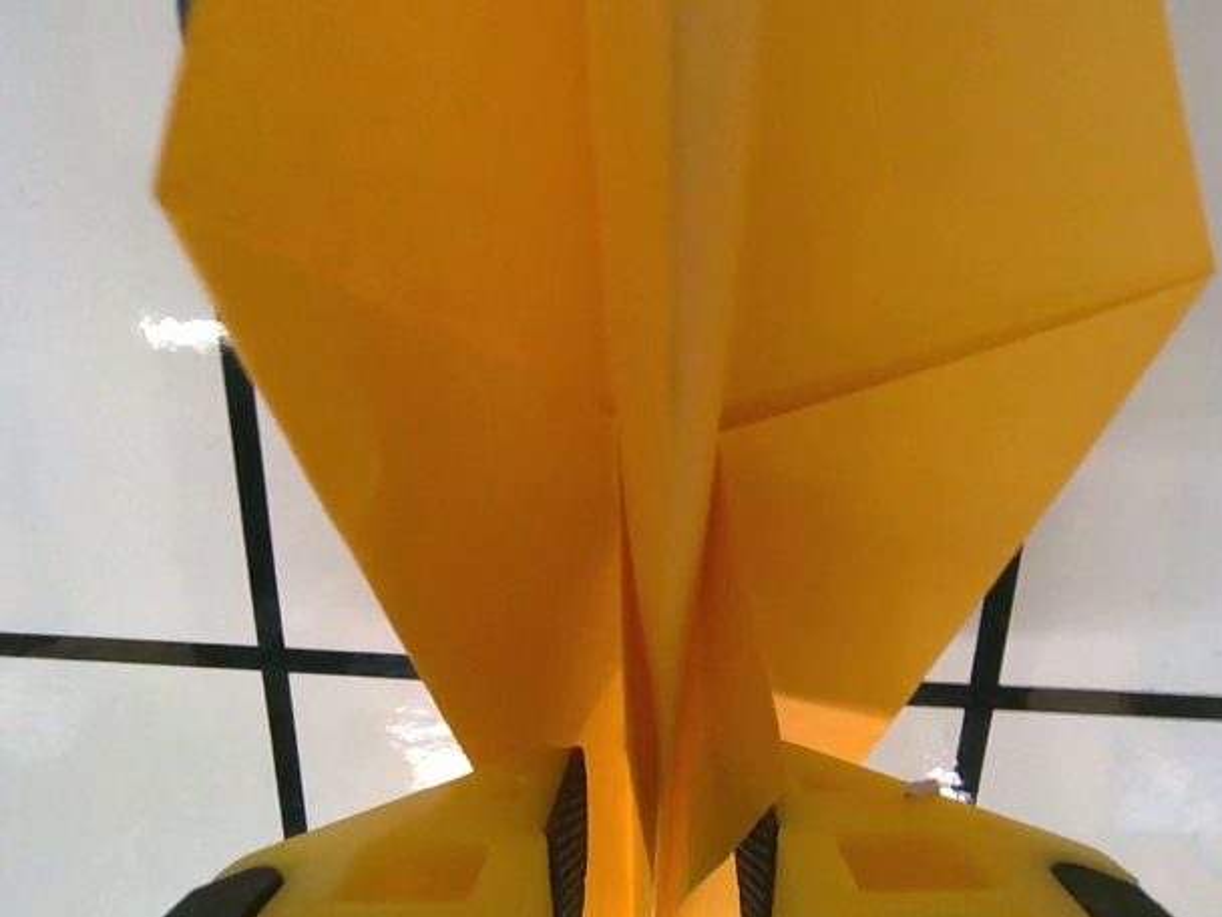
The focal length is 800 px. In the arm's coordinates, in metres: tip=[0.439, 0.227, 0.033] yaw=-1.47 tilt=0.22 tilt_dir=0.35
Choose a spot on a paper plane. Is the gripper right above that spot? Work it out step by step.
Paper plane: pixel (664, 403)
Spot straight below the gripper: (660, 784)
Error right in the picture ≈ 0.002 m
Error up in the picture ≈ 0.045 m
Picture right, in the arm's axes = (cos(yaw), sin(yaw)) = (cos(-1.47), sin(-1.47)) = (0.101, -0.995)
Picture up, in the arm's axes = (-sin(yaw), cos(yaw)) = (0.995, 0.101)
Move = error right × picture right + error up × picture up = 0.002 × (0.101, -0.995) + 0.045 × (0.995, 0.101) = (0.045, 0.003) m
Goal = tip + move = (0.439, 0.227) + (0.045, 0.003) = (0.484, 0.230) m
Length of the move = √(0.045² + 0.003²) = 0.045 m
Lined up (within 0.02 m)? 0.045 ≥ 0.02, so no
